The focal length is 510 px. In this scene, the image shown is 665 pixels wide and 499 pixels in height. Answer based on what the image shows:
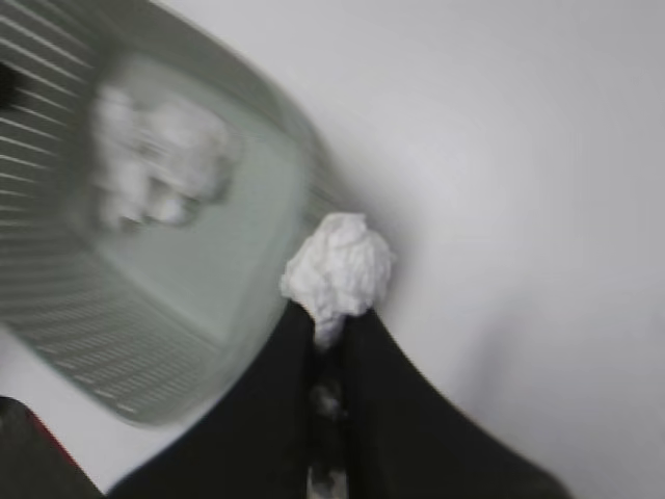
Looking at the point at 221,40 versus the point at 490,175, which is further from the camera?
the point at 221,40

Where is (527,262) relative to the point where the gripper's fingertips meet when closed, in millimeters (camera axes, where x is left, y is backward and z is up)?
(-102, -147, 9)

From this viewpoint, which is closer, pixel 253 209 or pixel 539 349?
pixel 539 349

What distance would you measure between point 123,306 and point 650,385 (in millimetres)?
314

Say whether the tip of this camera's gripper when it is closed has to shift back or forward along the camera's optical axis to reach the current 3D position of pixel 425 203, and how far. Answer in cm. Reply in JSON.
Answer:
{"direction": "forward", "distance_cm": 16.6}

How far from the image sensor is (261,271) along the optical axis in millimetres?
320

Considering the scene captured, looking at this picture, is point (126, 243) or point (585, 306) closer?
point (585, 306)

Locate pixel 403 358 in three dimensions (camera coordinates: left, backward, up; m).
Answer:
(-0.012, -0.090, -0.023)

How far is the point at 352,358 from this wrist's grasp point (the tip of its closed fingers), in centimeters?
3.2

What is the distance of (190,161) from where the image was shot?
0.328 meters

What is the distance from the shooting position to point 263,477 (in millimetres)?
57

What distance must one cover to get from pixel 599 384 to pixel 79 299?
0.319 metres

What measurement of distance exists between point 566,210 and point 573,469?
5.06 inches

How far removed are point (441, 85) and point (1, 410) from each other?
40.5 centimetres

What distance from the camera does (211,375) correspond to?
1.052 ft

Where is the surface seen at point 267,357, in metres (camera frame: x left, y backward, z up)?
(0.012, -0.090, -0.022)

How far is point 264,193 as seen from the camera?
32.2 centimetres

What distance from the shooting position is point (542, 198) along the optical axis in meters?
0.267

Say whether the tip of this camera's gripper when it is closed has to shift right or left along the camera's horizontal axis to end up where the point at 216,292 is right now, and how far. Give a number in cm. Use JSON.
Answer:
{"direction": "left", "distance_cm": 7.6}

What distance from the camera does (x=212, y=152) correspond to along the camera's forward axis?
33.0 cm

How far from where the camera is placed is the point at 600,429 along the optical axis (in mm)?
252

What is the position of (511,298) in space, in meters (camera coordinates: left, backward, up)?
(-0.093, -0.270, -0.036)

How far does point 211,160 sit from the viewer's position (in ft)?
1.081

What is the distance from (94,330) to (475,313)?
24.1cm

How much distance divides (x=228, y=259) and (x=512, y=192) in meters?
0.178
